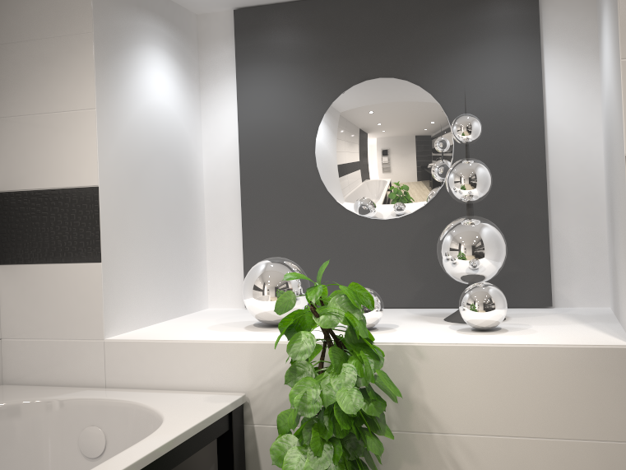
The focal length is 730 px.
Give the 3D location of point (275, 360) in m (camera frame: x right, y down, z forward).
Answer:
(-0.12, 0.42, 2.47)

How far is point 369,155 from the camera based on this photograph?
123 inches

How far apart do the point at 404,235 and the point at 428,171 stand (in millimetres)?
298

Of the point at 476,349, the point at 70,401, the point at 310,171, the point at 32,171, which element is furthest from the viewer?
the point at 310,171

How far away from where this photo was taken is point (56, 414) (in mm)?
2546

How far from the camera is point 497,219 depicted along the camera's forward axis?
9.93 feet

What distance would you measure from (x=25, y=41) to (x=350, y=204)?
1461 millimetres

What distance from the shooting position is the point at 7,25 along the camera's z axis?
2764 mm

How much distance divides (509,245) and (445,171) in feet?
1.34

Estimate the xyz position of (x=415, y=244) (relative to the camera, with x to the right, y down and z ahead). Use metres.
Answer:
(0.44, 0.04, 3.14)

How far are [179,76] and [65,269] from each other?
1.05 m

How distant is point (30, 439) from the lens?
2529 mm

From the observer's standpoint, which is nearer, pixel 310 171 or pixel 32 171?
pixel 32 171

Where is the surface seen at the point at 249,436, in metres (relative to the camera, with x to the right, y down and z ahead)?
(-0.21, 0.68, 2.51)

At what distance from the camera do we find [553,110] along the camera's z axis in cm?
296

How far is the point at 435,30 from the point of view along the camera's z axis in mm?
3075

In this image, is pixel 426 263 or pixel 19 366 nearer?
pixel 19 366

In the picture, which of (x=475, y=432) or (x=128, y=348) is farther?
(x=128, y=348)

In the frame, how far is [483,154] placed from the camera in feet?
9.95

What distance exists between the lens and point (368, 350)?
216 cm

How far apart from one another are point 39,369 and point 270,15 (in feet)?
5.90

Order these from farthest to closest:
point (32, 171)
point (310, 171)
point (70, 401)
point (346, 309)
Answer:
point (310, 171)
point (32, 171)
point (70, 401)
point (346, 309)

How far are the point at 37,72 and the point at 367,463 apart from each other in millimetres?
1835
